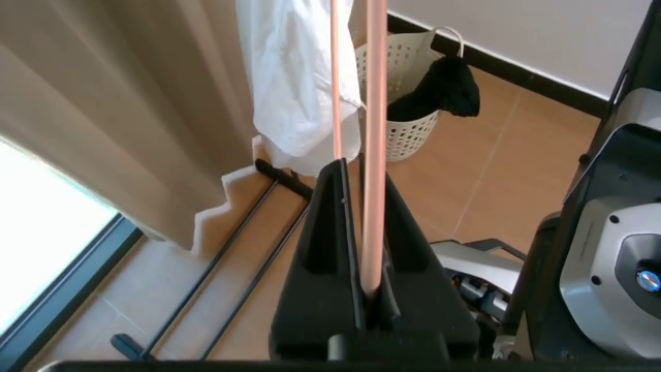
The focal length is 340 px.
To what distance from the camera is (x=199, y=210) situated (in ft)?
3.97

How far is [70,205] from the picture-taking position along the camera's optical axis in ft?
3.77

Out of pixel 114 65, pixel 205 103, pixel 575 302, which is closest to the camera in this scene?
pixel 575 302

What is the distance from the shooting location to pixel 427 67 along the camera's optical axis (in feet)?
4.34

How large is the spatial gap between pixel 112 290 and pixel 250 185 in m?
0.61

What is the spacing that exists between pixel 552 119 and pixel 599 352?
1.43m

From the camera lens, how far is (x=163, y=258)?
1.22 meters

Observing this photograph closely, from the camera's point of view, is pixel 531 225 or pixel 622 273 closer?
pixel 622 273

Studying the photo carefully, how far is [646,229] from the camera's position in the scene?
297 mm

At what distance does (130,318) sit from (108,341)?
0.09 m

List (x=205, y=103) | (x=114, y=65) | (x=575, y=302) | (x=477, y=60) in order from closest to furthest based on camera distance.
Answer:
(x=575, y=302) → (x=114, y=65) → (x=205, y=103) → (x=477, y=60)

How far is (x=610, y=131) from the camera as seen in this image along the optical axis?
1.146 ft

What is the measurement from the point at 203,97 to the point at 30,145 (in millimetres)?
429

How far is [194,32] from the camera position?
791mm

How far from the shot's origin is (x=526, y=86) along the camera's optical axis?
150.4 centimetres

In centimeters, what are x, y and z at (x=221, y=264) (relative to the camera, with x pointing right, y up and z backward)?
(-37.7, -27.1, -120.0)

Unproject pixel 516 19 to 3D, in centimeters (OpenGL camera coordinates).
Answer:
(75.5, 67.5, -133.7)

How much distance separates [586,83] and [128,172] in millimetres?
1707

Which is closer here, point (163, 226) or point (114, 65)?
point (114, 65)

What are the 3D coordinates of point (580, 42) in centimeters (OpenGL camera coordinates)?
(96.5, 55.3, -127.6)

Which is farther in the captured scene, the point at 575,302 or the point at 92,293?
the point at 92,293

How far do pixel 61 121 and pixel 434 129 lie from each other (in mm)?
1234

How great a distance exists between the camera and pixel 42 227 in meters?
1.10
